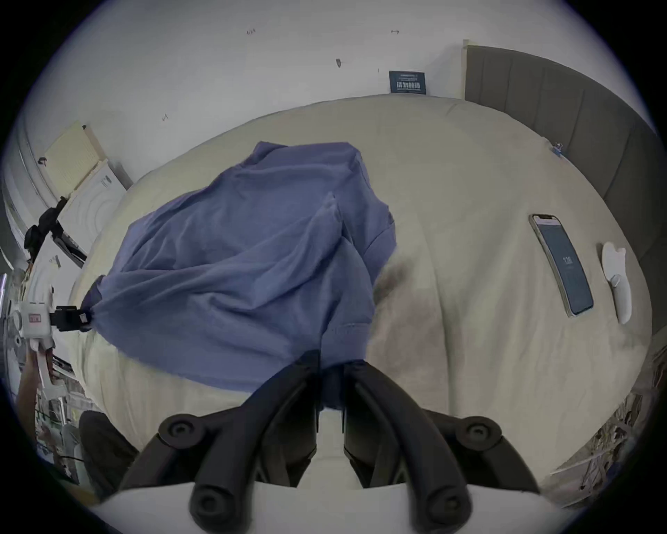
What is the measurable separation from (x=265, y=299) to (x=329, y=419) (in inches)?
4.56

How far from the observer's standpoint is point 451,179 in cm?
22.5

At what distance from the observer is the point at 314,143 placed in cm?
35.1

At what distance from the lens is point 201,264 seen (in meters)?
0.213

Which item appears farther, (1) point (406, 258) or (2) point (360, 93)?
(2) point (360, 93)

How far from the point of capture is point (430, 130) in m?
0.321

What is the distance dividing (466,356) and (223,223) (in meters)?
0.312

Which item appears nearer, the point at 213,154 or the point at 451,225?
the point at 451,225

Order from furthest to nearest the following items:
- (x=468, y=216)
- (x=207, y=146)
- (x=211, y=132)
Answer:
1. (x=211, y=132)
2. (x=207, y=146)
3. (x=468, y=216)

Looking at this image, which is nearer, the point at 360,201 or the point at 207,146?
the point at 360,201

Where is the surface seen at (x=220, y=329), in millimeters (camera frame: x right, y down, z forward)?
(-111, 61, 169)

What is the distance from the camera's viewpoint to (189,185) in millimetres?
397

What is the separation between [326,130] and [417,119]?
22.9cm

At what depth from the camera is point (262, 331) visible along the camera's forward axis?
6.37 inches

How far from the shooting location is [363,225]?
194 mm

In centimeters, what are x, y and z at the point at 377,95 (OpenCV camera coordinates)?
(19.1, -75.0, 63.6)

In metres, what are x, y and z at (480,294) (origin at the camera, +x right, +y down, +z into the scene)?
(0.132, 0.024, 0.145)

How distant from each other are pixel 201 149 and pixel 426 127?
2.913 ft

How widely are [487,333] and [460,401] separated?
0.060 metres

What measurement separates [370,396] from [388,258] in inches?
5.33

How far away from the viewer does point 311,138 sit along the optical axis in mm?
370

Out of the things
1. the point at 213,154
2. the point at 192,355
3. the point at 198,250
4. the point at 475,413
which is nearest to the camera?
the point at 475,413

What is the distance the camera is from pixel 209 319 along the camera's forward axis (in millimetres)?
175
